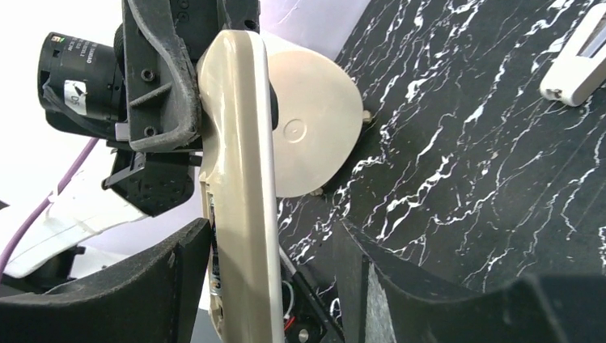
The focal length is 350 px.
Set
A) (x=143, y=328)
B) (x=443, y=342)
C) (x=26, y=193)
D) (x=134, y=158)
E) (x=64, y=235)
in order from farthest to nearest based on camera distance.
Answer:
(x=26, y=193) → (x=64, y=235) → (x=134, y=158) → (x=143, y=328) → (x=443, y=342)

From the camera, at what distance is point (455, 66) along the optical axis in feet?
1.707

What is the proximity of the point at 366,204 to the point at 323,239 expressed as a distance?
9.9cm

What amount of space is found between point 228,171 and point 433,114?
0.458 m

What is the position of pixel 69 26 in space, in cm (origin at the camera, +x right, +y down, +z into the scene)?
(-38.5, -23.9, 56.3)

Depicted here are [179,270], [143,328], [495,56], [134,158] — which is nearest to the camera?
[143,328]

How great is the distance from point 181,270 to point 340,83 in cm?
46.1

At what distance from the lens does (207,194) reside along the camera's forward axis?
13.7 cm

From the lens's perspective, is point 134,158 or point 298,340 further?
point 298,340

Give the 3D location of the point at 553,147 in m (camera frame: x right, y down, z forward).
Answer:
(0.265, -0.025, 0.381)

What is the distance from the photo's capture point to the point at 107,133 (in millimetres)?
266

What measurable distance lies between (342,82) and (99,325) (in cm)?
50.5

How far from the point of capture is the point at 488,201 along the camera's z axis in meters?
0.411

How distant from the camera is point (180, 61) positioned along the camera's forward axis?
0.454ft

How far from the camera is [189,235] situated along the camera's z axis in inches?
4.67

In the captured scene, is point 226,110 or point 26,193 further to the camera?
point 26,193

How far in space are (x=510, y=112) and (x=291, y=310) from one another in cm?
42.2

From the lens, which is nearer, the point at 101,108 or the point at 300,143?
the point at 101,108

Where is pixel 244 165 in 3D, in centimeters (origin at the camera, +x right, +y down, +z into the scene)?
(-2.0, -0.2, 11.9)

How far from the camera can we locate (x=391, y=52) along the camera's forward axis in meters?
0.642

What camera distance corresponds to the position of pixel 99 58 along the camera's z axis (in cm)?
23.8

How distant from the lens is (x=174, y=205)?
317mm
